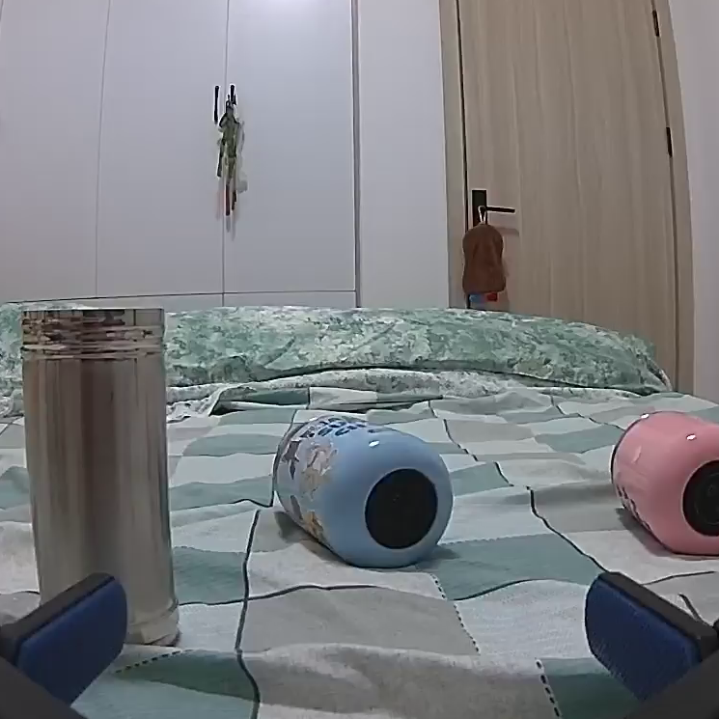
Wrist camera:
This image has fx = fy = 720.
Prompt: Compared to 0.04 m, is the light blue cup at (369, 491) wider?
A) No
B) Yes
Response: B)

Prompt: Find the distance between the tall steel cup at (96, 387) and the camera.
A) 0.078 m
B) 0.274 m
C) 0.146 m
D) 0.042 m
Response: B)

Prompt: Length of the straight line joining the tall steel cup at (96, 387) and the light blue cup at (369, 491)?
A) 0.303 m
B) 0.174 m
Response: B)

